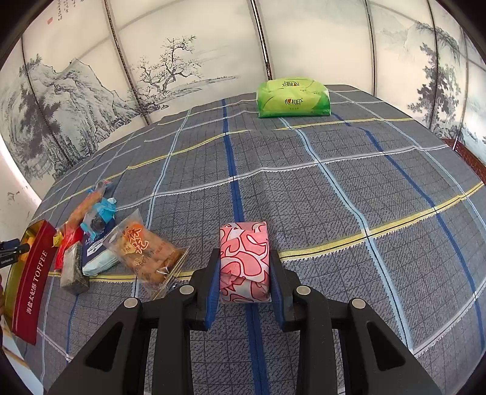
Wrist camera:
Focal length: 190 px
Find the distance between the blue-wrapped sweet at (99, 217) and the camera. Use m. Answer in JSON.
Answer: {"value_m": 0.171}
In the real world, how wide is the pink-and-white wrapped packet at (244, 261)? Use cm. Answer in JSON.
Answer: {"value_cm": 2.8}
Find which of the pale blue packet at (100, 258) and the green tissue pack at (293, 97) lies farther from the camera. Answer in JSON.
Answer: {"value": "green tissue pack"}
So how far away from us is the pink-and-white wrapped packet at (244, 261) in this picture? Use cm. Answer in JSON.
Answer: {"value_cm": 10.1}
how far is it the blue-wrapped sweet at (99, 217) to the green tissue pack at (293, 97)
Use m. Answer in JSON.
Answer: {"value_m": 0.348}
